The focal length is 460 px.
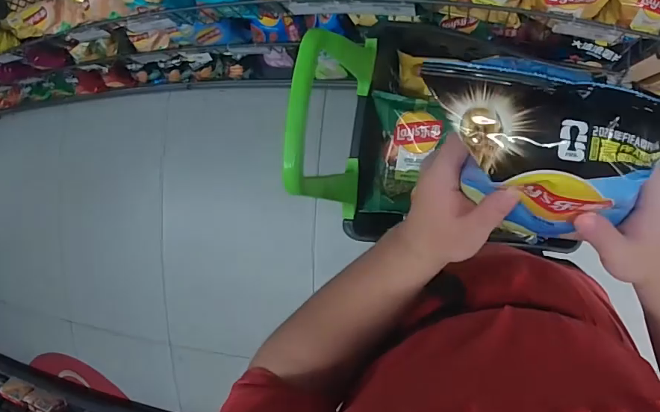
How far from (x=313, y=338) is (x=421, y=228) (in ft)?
0.415

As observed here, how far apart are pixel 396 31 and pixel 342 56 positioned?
0.190 meters

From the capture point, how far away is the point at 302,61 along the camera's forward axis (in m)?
0.557

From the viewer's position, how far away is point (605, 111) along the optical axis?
0.216 metres

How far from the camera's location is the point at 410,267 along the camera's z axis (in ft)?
1.231

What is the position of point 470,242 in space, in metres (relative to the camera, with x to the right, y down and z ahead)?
(0.107, 0.028, 0.341)

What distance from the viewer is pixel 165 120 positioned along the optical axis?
5.142 feet

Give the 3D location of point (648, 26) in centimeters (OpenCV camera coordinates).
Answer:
(44.5, -29.0, 52.8)

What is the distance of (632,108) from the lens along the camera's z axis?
0.696 ft

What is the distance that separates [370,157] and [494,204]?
18.48 inches

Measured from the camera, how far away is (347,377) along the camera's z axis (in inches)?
13.16

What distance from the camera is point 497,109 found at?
0.796ft

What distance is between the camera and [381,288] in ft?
1.239

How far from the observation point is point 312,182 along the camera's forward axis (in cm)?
64.0

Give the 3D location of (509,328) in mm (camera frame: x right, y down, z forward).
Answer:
(128, 89, 307)
